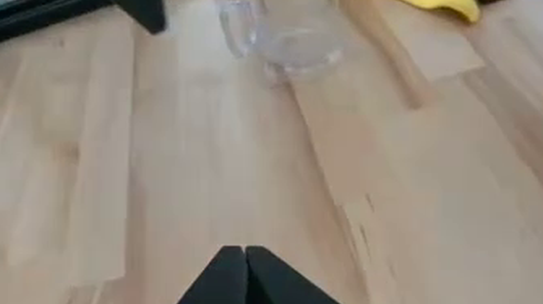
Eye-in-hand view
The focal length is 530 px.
- From where the camera stands, is pixel (506, 181) or pixel (535, 59) closer?
= pixel (506, 181)
- From where the camera stands, is pixel (78, 80) or pixel (522, 167) closer?
= pixel (522, 167)
- Pixel (135, 194) is how far from the camera, in centimeters? Leave out the unit.
= 37.3
- What's the range from the camera to pixel (98, 238), in centimeters? Leave out the unit.
= 35.0
- What's the distance from my viewpoint to pixel (459, 130), in centimeters? Leave out the unit.
= 35.8
